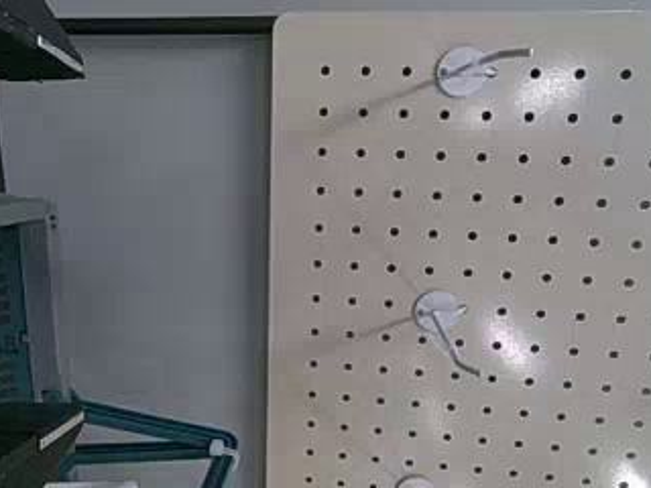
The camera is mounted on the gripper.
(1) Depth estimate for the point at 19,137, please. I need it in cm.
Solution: About 37.8 centimetres.
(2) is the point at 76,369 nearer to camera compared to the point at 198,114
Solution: no
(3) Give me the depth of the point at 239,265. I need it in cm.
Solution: Its depth is about 38.7 centimetres.
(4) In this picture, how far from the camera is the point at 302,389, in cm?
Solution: It's 37.8 centimetres away.
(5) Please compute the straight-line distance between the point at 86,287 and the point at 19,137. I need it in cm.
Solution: Straight line: 14.8 centimetres.
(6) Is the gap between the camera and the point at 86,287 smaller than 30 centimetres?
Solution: no
